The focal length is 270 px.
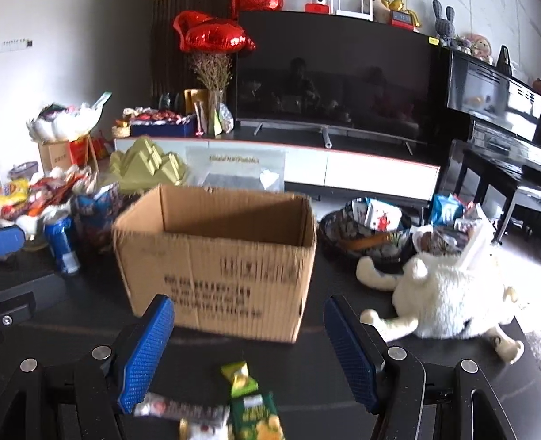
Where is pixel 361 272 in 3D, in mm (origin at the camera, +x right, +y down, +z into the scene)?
(157, 88, 444)

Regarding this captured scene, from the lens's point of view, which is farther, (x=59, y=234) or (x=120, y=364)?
(x=59, y=234)

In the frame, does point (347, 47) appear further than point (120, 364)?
Yes

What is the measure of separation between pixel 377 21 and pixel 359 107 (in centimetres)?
56.6

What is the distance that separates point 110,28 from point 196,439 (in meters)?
3.484

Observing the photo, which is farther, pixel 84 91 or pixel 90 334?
pixel 84 91

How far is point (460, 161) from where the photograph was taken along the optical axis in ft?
5.309

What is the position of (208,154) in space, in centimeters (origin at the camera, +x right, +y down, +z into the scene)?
(-11.9, -12.8, 51.2)

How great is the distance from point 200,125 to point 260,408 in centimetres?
149.3

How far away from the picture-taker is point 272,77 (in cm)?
144.7

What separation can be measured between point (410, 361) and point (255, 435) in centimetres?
23.3

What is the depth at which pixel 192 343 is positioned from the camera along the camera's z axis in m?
0.321

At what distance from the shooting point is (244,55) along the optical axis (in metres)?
1.389

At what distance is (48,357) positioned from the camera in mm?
246

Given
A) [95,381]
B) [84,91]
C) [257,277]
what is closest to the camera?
[95,381]

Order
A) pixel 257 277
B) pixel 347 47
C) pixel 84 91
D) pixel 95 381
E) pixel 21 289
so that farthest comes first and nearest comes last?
pixel 84 91, pixel 347 47, pixel 257 277, pixel 21 289, pixel 95 381

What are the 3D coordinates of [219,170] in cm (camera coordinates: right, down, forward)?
(-9.9, -9.8, 52.2)

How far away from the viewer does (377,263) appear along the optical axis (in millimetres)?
479

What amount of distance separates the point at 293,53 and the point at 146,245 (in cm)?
149.0

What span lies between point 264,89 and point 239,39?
0.368 m

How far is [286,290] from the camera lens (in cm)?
28.3

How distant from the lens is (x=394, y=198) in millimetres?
1418

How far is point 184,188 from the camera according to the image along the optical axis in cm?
39.6
